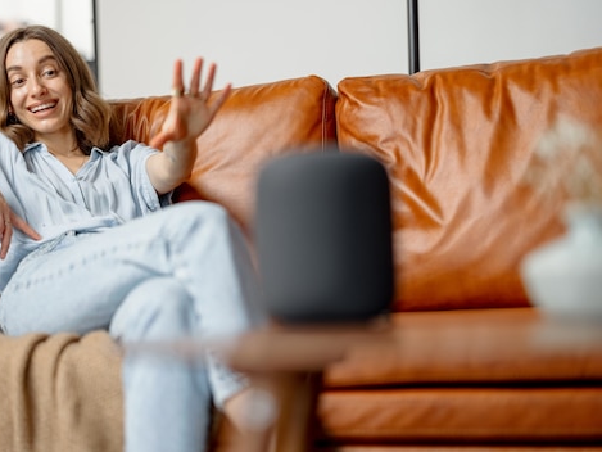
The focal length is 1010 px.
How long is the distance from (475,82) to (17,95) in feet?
3.16

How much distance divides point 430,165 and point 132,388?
0.91 m

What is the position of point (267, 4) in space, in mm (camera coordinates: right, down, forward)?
(-110, -726, 3309)

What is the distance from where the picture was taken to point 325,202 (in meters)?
0.89

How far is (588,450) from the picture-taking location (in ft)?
4.99

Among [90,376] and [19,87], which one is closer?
[90,376]

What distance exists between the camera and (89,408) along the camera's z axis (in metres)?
1.43

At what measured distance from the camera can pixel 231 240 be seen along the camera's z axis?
1397 millimetres

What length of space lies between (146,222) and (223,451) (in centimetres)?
37

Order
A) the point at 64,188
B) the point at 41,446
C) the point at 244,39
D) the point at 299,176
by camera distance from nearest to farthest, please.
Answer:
the point at 299,176
the point at 41,446
the point at 64,188
the point at 244,39

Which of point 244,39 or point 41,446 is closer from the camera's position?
point 41,446

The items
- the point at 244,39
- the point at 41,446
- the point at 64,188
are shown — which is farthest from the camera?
the point at 244,39

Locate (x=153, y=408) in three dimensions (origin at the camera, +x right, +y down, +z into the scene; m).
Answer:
(-0.20, 0.24, 1.33)

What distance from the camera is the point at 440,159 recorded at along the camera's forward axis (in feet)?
6.67

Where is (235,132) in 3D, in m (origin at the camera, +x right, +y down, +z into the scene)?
(-0.14, -0.20, 2.16)

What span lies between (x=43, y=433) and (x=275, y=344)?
79cm

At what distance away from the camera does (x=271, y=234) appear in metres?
0.90

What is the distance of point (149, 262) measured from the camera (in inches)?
58.6

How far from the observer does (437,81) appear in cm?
212

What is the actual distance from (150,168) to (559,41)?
1591mm

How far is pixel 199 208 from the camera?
1.46 m

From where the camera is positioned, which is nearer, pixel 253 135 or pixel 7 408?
pixel 7 408

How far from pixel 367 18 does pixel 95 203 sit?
150 cm
